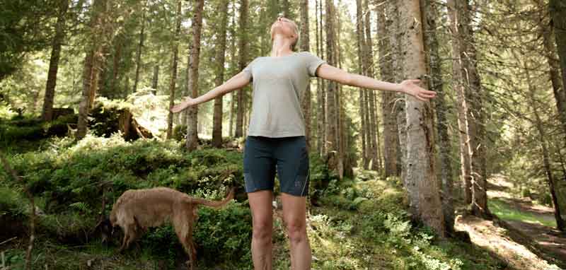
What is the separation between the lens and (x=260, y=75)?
9.17 ft

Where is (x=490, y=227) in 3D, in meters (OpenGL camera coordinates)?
(6.41, -2.87, -9.80)

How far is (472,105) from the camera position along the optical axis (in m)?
11.0

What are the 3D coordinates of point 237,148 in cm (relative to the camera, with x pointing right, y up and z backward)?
(-219, -63, -1524)

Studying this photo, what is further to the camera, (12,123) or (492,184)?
(492,184)

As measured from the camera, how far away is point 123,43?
1906cm

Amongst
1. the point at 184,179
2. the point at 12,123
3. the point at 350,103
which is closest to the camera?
the point at 184,179

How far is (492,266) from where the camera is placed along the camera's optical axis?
5.89 m

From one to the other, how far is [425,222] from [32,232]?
625 cm

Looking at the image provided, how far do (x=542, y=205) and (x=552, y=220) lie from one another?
22.9 feet

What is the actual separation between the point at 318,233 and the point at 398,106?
4.30 m

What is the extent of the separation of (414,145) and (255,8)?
20.2 metres

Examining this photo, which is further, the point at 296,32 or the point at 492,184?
the point at 492,184

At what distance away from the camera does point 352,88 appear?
93.9 feet

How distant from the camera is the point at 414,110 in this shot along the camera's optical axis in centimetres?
631

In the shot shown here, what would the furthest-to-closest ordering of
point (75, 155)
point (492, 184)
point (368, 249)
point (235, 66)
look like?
point (492, 184) > point (235, 66) > point (75, 155) > point (368, 249)

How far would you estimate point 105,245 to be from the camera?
4.71m

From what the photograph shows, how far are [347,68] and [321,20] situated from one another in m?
6.87

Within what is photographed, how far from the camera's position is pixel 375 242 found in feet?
19.2

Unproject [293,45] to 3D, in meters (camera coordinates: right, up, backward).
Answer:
(0.10, 0.86, -3.04)

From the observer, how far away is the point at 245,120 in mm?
27672

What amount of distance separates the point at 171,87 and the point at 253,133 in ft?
49.4

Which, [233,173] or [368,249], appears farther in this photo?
[233,173]
